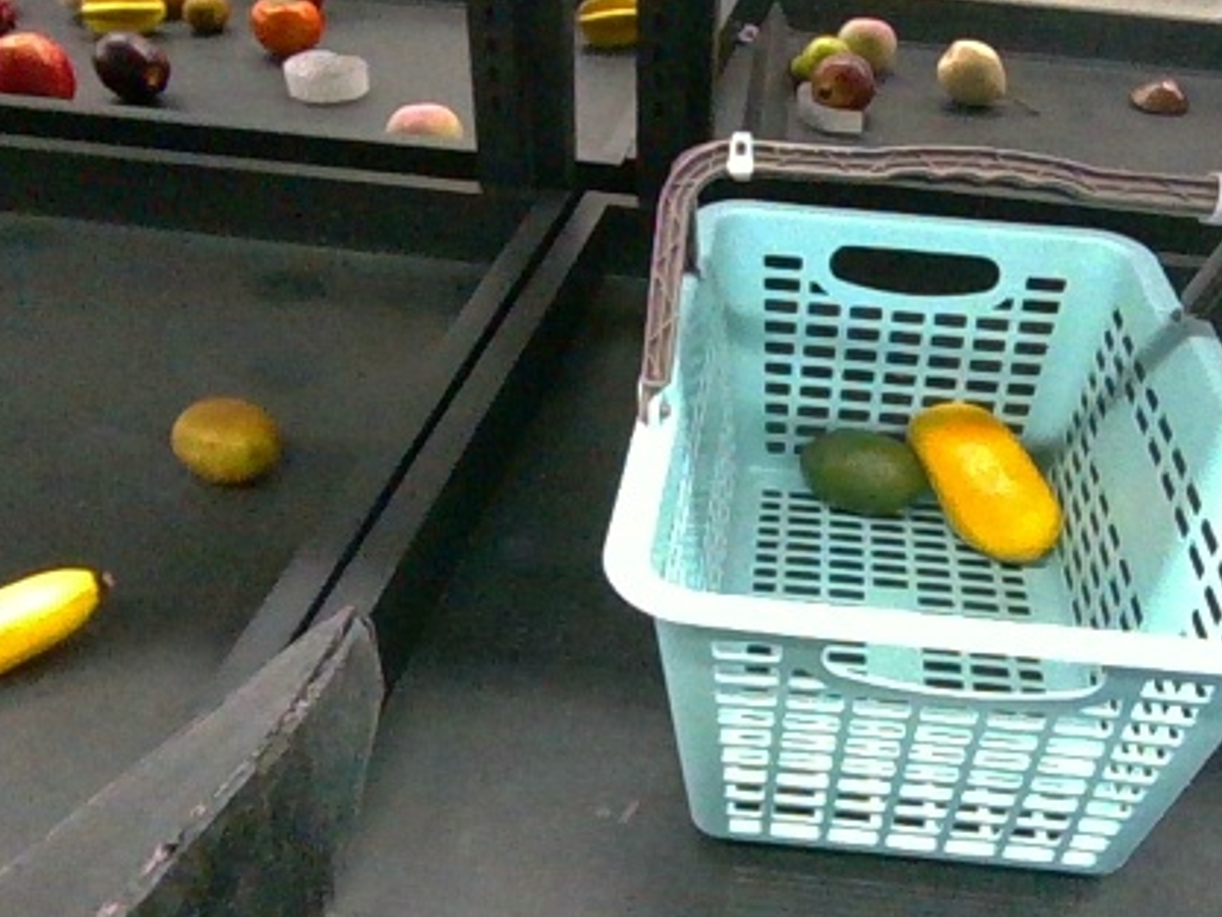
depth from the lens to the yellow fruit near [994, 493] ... 28.8 in
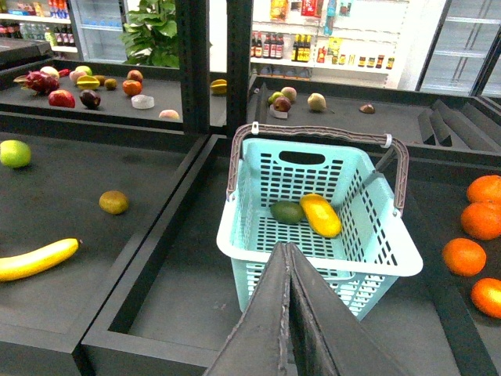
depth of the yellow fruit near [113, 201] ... 29.7 in
